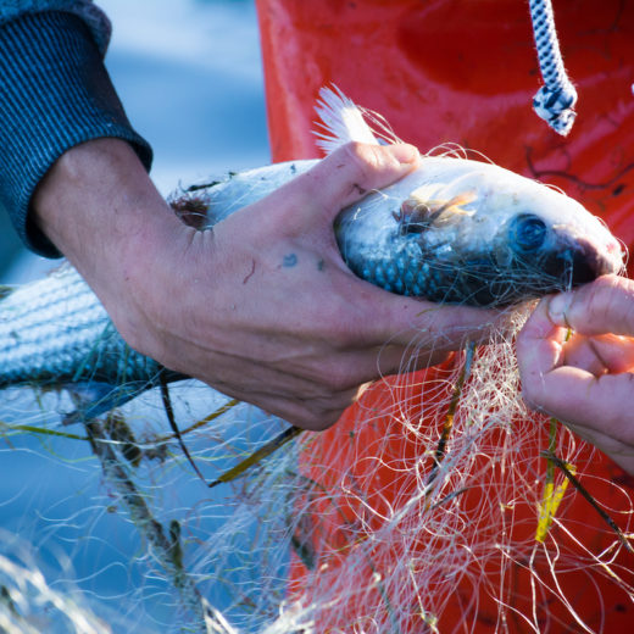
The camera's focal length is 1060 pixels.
How wide does the hand have to open to take the rope knot at (556, 106)? Answer in centimeters. Answer: 1.9 cm
